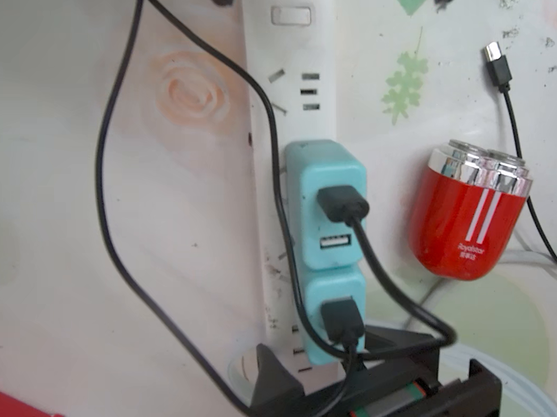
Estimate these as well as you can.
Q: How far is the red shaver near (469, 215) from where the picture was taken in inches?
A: roughly 6.8 in
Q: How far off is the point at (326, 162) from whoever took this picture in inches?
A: roughly 5.2 in
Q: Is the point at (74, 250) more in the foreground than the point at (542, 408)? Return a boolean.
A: true
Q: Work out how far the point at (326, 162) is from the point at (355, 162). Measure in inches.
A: roughly 0.4 in
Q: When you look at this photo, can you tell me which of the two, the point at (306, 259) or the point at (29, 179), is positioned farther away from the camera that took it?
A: the point at (29, 179)
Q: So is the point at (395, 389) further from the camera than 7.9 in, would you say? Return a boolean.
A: false
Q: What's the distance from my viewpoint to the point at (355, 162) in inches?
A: roughly 5.1 in
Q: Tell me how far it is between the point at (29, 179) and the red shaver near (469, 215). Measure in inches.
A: roughly 9.0 in
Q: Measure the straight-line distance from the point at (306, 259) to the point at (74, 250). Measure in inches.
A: roughly 5.7 in
